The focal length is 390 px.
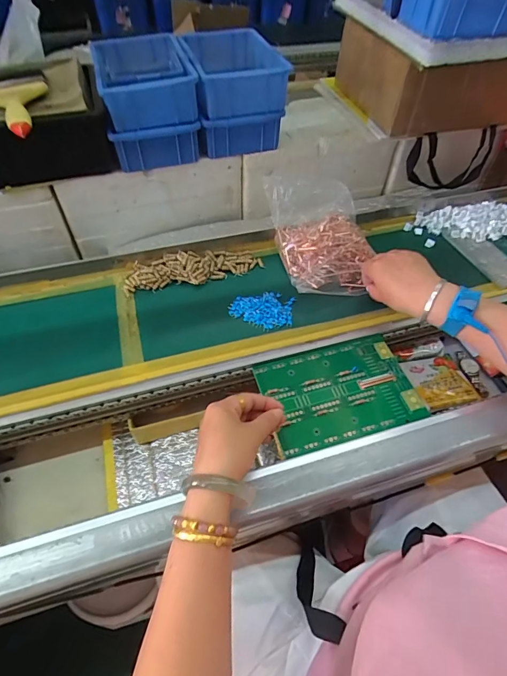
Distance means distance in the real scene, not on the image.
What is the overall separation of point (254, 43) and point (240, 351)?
52.8 cm

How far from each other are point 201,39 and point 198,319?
48.7 centimetres

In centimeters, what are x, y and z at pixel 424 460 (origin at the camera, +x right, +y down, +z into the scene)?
(18.1, 13.0, 41.1)

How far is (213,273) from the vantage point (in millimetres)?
564

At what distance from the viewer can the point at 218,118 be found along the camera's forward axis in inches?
22.25

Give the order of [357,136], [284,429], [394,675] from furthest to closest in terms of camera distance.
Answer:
[357,136], [284,429], [394,675]

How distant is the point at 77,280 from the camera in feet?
1.794

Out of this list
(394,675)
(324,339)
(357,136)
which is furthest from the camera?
(357,136)

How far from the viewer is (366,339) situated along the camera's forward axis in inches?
20.22

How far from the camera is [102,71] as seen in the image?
538mm

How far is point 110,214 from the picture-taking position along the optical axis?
63.8 cm

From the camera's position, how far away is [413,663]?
0.196m

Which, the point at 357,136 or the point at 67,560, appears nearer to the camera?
the point at 67,560

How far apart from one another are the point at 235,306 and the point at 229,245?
0.111m

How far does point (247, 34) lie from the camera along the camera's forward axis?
2.107 feet

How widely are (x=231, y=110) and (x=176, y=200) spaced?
16.5 centimetres

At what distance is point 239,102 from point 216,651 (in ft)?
2.035

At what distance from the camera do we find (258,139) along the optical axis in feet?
2.018

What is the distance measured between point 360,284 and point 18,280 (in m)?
0.472

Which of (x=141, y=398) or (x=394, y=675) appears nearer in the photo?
(x=394, y=675)

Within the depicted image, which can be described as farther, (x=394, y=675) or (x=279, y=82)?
(x=279, y=82)

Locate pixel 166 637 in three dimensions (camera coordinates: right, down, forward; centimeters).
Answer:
(-5.8, 20.1, 26.0)

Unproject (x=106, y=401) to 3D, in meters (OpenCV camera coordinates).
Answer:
(-0.170, 0.074, 0.450)
